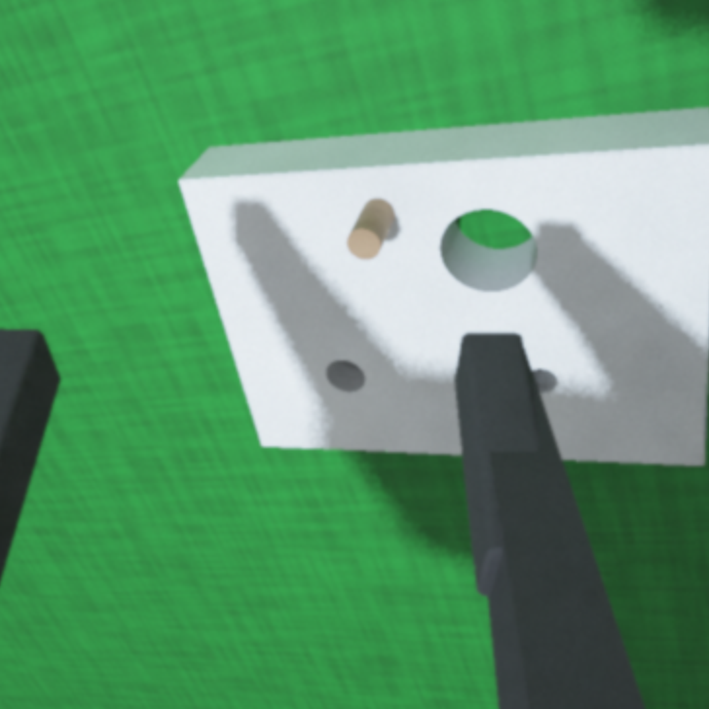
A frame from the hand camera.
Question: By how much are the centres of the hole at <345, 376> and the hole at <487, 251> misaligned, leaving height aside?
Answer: ~5 cm

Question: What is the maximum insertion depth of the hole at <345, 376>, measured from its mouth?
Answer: ~1 cm

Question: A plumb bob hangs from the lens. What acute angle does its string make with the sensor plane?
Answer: ~49 degrees

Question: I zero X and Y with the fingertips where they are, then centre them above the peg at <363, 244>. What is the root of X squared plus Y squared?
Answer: ~1 cm

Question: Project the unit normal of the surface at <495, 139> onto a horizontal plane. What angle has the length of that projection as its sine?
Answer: ~90 degrees

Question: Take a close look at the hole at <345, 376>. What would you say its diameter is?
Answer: ~1 cm

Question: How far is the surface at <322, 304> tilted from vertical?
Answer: ~90 degrees

